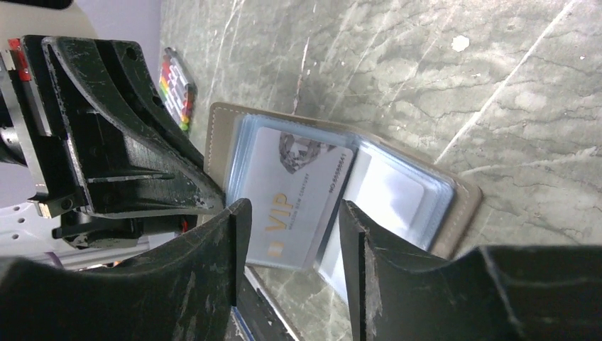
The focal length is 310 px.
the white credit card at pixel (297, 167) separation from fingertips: 3 cm.
